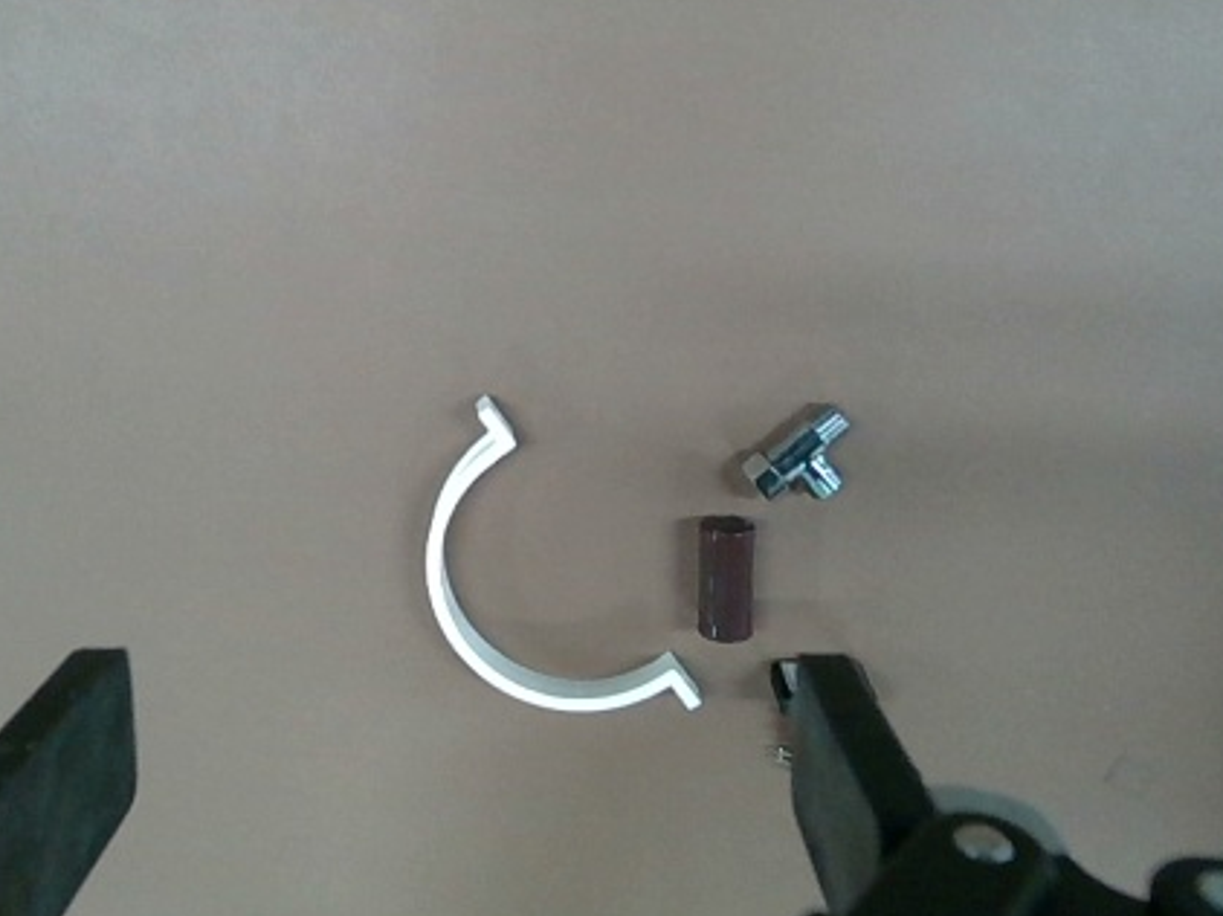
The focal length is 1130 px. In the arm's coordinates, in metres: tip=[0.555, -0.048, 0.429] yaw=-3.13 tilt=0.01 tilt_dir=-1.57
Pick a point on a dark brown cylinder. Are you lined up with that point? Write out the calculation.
Dark brown cylinder: pixel (728, 540)
Going straight down, the gripper lands at: (515, 347)
Offset right in the picture ≈ 0.109 m
Offset up in the picture ≈ -0.101 m
Picture right, in the arm's axes = (cos(yaw), sin(yaw)) = (cos(-3.13), sin(-3.13)) = (-1.000, -0.012)
Picture up, in the arm's axes = (-sin(yaw), cos(yaw)) = (0.012, -1.000)
Move = offset right * picture right + offset up * picture up = 0.109 * (-1.000, -0.012) + (-0.101) * (0.012, -1.000) = (-0.110, 0.100) m
Goal = tip + move = (0.555, -0.048) + (-0.110, 0.100) = (0.445, 0.052) m
Length of the move = sqrt((-0.110)^2 + 0.100^2) = 0.149 m
Lined up (within 0.02 m)? 0.149 >= 0.02, so no
